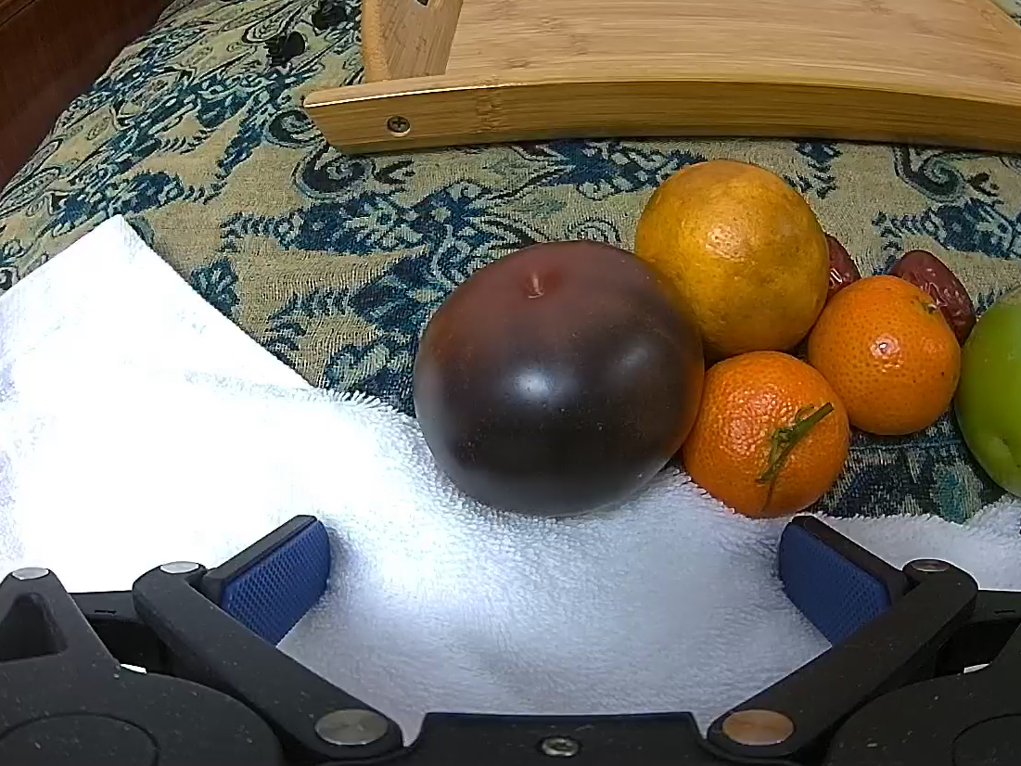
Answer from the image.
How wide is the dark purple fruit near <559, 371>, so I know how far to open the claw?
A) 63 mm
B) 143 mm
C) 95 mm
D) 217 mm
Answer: A
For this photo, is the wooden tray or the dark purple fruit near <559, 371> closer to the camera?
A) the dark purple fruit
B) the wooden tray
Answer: A
